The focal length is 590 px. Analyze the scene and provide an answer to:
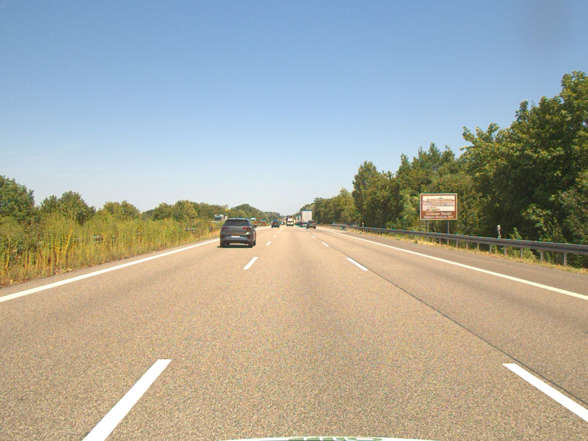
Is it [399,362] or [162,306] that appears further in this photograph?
[162,306]

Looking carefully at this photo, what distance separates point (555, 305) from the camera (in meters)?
10.8

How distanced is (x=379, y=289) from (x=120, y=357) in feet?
24.6

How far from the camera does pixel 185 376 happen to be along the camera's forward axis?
5.81 metres

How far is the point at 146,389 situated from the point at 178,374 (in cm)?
52

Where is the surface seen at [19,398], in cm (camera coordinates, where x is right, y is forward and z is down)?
(-229, 501, 141)

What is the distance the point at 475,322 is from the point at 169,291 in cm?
649

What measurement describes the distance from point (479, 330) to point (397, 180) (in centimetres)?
6430

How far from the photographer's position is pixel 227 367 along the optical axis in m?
6.19

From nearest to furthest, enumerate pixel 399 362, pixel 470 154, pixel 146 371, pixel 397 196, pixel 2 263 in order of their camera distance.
pixel 146 371 → pixel 399 362 → pixel 2 263 → pixel 470 154 → pixel 397 196

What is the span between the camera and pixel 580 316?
9552 mm

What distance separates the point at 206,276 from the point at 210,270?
6.40 feet

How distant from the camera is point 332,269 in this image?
18280 millimetres

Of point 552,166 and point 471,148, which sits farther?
point 471,148

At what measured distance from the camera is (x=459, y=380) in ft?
19.2

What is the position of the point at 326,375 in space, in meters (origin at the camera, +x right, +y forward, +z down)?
(0.31, 5.77, 1.44)

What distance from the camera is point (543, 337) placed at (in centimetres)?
787

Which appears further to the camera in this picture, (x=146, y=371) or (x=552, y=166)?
(x=552, y=166)

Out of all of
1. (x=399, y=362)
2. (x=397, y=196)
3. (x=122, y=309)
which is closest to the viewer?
(x=399, y=362)

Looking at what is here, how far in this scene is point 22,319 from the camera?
8.96m

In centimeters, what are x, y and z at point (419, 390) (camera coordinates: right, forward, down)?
(114, 541, 148)

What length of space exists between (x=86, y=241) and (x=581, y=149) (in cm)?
2378

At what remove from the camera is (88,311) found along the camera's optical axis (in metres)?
9.70
